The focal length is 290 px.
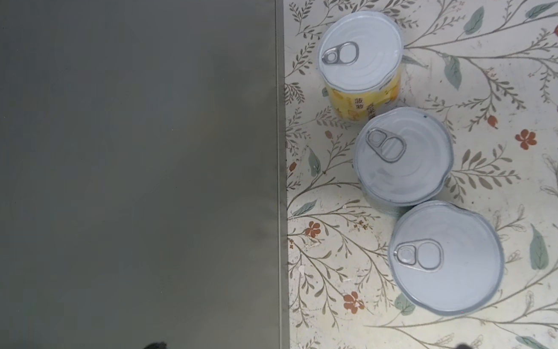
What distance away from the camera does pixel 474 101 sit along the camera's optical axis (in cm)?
26.3

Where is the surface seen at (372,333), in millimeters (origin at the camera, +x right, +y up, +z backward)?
(84, -135, -243)

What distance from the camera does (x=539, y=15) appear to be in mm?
261

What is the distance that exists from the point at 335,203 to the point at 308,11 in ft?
0.737

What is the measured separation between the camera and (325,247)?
278 mm

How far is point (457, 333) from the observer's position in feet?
0.719

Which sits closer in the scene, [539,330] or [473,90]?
[539,330]

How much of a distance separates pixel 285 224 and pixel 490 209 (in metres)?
0.192

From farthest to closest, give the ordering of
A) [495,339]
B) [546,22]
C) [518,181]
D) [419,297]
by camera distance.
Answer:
[546,22], [518,181], [495,339], [419,297]

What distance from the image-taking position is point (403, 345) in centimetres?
23.1

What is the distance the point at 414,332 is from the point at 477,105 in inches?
8.16

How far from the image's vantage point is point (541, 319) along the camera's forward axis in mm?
200

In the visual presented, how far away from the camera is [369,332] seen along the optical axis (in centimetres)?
24.4

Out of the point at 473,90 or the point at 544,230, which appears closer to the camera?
the point at 544,230

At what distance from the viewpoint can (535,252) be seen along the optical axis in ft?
0.700

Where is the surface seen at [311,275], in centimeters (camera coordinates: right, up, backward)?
(3.2, -9.4, -27.6)

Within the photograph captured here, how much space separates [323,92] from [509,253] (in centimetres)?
23.2

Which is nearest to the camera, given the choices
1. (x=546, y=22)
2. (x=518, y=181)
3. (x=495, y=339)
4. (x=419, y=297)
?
(x=419, y=297)

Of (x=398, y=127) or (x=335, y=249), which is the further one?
(x=335, y=249)

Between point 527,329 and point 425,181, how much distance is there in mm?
142

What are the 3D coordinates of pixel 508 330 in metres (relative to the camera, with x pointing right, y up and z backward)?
(0.186, -0.119, -0.207)

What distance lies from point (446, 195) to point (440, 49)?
0.144 m

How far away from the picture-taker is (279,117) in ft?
1.086
